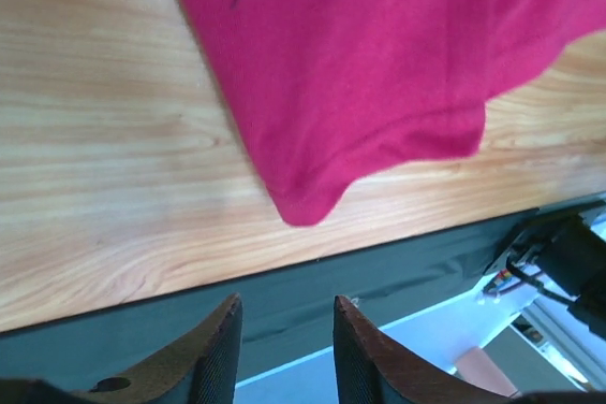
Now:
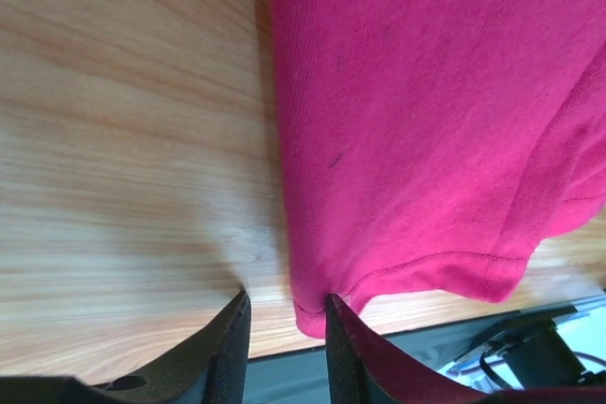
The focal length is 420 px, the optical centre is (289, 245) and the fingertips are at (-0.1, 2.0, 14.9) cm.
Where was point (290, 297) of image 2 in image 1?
[265, 189]
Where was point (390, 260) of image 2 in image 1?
[350, 133]
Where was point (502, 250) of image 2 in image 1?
[455, 99]
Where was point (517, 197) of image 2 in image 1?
[449, 34]
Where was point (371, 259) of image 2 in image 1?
[328, 133]
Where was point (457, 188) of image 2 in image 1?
[386, 38]
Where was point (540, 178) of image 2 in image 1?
[464, 6]
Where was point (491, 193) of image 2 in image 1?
[424, 39]
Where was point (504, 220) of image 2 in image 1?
[446, 64]
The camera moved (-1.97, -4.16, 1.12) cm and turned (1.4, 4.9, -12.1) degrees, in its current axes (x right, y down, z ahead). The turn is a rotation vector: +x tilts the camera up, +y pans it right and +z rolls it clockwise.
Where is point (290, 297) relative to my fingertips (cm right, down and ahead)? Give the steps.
Same point in image 1: (265, 189)
Lens distortion: small
Without the rotation = (265, 189) rotated by (-1.4, -4.9, 12.1) degrees = (240, 191)
Disparity in y = 191 - 297 = -106 px
Pixels from centre = 191 - 245 = -54 px
Depth = (focal length * move down - pixels from centre * move ahead) / disparity = (420 * (-4.16) - (-54) * 1.12) / (-106) = (-1747.2 - (-60.48)) / (-106) = -1686.72 / (-106) = 15.9 cm
Right of the camera = (x - centre x) * depth / focal length = (290 - 289) * 15.9 / 420 = 0.0 cm
Down from the camera = (y - centre y) * depth / focal length = (297 - 245) * 15.9 / 420 = 2.0 cm
Offset = (right, down, depth) - fingertips = (0.0, 2.0, 15.9) - (-0.1, 2.0, 14.9) = (0.1, 0.0, 1.0) cm
Between the fingers? maybe
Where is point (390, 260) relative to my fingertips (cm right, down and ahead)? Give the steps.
Same point in image 1: (350, 133)
Lens distortion: small
Without the rotation = (350, 133) rotated by (-1.4, -4.9, 12.1) degrees = (334, 156)
Disparity in y = 156 - 260 = -104 px
Pixels from centre = 156 - 245 = -89 px
Depth = (focal length * move down - pixels from centre * move ahead) / disparity = (420 * (-4.16) - (-89) * 1.12) / (-104) = (-1747.2 - (-99.68)) / (-104) = -1647.52 / (-104) = 15.8 cm
Right of the camera = (x - centre x) * depth / focal length = (390 - 289) * 15.8 / 420 = 3.8 cm
Down from the camera = (y - centre y) * depth / focal length = (260 - 245) * 15.8 / 420 = 0.6 cm
Offset = (right, down, depth) - fingertips = (3.8, 0.6, 15.8) - (-0.1, 2.0, 14.9) = (3.9, -1.4, 0.9) cm
Between the fingers? no
